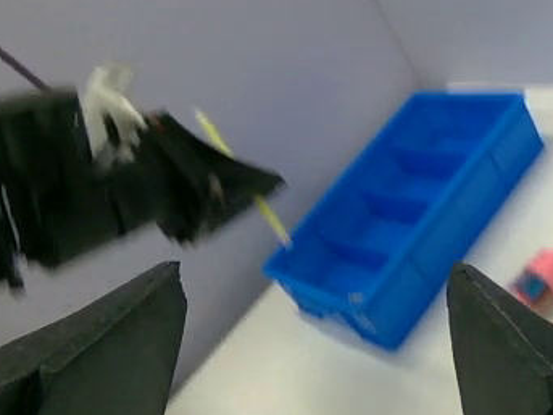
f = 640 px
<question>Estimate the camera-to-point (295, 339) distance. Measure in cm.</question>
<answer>around 79.0 centimetres</answer>
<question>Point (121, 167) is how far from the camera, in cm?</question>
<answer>around 47.5 centimetres</answer>
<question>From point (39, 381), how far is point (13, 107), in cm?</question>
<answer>around 36.2 centimetres</answer>
